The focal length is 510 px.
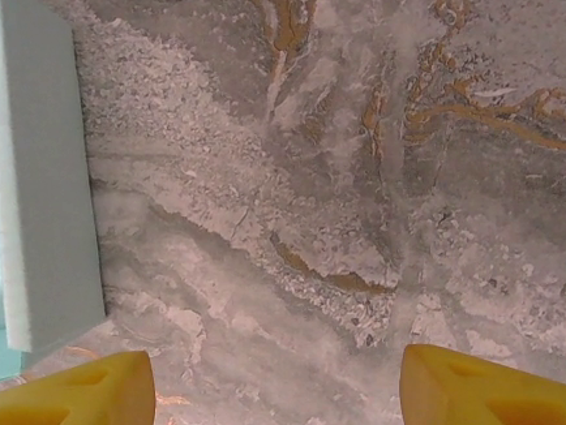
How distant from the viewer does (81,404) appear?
0.237 feet

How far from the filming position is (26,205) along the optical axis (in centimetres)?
13.3

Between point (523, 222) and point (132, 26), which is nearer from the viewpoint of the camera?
point (523, 222)

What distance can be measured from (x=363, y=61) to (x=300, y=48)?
0.020m

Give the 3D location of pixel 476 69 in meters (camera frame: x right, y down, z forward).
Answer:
(0.056, -0.041, 0.146)

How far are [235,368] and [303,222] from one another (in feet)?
0.165

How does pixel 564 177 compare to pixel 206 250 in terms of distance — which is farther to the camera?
pixel 206 250

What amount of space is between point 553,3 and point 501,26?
0.050 ft

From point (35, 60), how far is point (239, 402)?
4.72 inches

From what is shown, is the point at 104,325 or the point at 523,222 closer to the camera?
the point at 523,222

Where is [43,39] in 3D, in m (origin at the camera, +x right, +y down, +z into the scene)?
(-0.073, -0.053, 0.150)

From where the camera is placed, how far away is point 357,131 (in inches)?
6.01

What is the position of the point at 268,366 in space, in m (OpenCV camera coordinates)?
(-0.005, 0.047, 0.159)

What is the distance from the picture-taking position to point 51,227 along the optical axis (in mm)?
143

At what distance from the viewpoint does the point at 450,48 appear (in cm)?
14.7

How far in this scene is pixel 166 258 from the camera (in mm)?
165

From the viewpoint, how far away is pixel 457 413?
0.070 m

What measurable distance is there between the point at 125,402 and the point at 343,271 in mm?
86

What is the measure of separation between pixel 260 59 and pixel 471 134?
68 millimetres

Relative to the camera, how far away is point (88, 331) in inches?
6.19

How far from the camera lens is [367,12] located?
15.1cm
